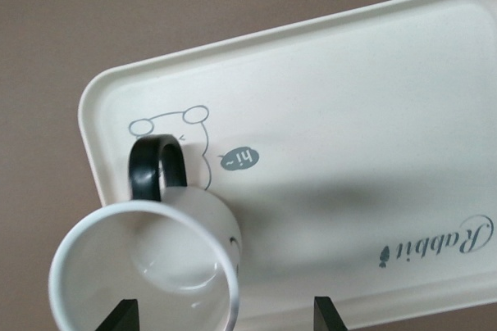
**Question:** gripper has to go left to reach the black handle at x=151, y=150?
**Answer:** yes

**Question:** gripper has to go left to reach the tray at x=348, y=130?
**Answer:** no

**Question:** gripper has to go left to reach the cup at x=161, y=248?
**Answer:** yes

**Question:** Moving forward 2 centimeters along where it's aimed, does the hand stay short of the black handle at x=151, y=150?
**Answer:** no

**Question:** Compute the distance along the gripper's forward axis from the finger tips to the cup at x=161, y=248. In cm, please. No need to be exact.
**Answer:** 8 centimeters

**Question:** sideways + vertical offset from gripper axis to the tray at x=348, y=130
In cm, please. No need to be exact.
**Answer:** right by 8 centimeters, up by 10 centimeters

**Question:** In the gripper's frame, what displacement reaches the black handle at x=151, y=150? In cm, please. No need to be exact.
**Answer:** left by 4 centimeters, up by 8 centimeters, forward by 1 centimeter

